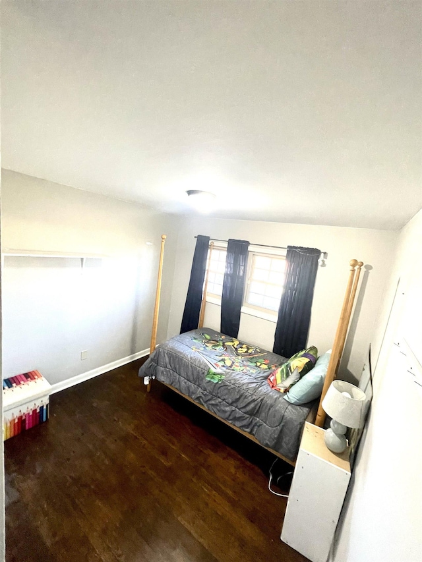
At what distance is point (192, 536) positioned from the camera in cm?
170

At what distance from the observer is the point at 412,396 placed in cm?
79

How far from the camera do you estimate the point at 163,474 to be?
6.91ft

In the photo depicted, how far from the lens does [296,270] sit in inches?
120

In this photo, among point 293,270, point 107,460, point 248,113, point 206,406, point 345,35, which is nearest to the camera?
point 345,35

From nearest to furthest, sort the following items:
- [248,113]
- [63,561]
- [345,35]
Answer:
[345,35]
[248,113]
[63,561]

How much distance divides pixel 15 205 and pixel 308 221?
2.87m

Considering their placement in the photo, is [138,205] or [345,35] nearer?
[345,35]

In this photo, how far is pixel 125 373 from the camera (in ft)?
11.4

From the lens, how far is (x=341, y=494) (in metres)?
1.57

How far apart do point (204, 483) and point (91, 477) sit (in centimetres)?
91

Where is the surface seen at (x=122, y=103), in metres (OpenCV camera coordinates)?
(-0.28, -0.57, 0.81)

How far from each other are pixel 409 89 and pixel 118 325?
3.54 meters

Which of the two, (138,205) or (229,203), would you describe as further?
(138,205)

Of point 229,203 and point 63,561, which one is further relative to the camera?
point 229,203

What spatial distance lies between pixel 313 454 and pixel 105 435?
6.16ft

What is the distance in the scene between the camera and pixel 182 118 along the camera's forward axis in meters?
0.85

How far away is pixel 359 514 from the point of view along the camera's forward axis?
3.66ft

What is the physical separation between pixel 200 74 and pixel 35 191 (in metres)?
2.38

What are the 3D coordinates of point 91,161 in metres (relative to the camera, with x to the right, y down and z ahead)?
(-0.74, -0.74, 1.54)

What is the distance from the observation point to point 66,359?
2947 mm

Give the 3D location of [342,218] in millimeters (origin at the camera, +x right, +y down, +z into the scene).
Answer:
(1212, -577, 2316)

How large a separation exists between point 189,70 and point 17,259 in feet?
8.09
